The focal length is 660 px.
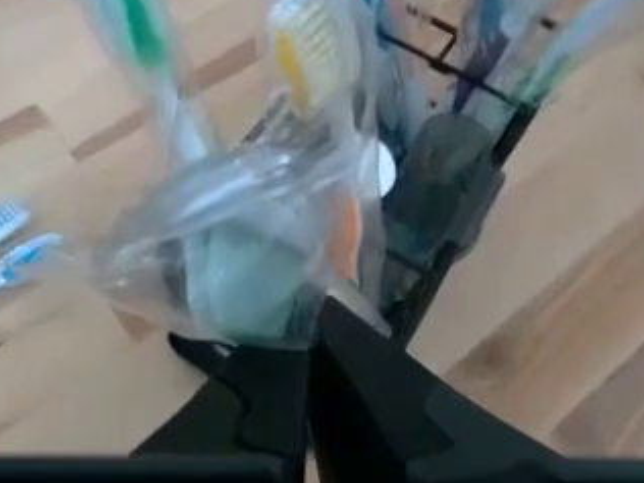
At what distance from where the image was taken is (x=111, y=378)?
0.875 ft

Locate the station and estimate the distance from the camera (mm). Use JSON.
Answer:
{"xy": [457, 166], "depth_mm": 220}

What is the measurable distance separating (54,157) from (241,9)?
13.3 centimetres

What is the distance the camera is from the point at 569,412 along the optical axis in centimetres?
29.0

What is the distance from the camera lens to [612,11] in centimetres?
17.9

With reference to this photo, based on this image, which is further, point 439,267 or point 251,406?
point 439,267

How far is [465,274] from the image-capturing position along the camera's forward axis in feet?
1.01

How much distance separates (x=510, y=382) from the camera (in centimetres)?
29.2

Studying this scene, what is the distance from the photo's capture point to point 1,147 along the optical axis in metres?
0.30

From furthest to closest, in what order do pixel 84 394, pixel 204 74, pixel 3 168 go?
pixel 204 74 → pixel 3 168 → pixel 84 394

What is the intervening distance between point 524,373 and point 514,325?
21 mm

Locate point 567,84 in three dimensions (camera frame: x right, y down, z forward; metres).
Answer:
(0.129, -0.084, 0.364)

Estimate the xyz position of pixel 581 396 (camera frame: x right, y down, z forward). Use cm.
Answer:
(10.7, 6.4, 29.4)

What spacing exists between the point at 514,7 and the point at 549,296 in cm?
15.9

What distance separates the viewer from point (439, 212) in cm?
21.4

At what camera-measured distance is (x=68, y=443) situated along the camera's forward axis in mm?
254

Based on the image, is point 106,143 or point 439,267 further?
point 106,143

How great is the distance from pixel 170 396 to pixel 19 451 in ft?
0.20
